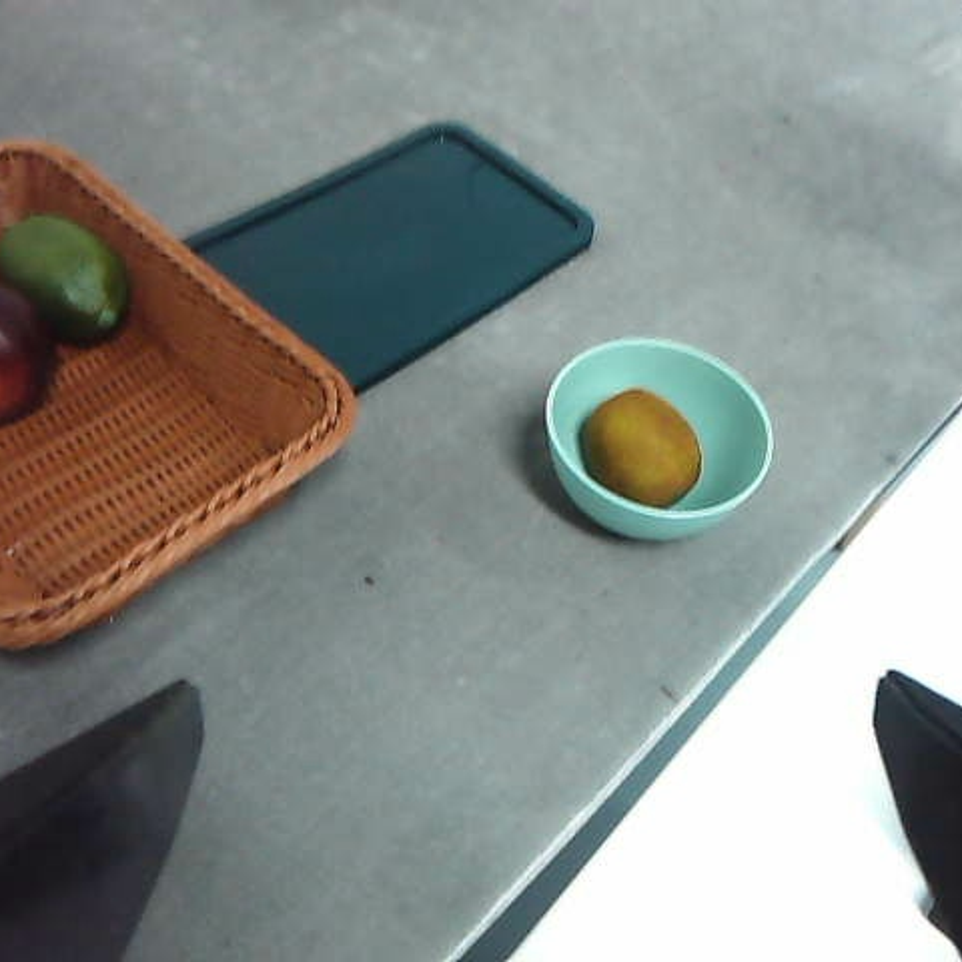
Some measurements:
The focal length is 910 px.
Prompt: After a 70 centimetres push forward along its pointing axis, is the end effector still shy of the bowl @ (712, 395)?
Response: No.

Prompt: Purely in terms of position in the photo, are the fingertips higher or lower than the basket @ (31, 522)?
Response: Lower.

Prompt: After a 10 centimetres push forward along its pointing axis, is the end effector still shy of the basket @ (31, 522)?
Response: Yes.

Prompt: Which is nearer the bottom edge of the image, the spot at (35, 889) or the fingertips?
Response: The spot at (35, 889).

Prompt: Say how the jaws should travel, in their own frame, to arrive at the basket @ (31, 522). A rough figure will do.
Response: 25 centimetres left / 10 centimetres down / 30 centimetres forward.

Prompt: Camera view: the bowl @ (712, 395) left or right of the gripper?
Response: Right.

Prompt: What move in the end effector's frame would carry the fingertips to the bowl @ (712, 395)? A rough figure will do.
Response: 9 centimetres right / 6 centimetres down / 39 centimetres forward.

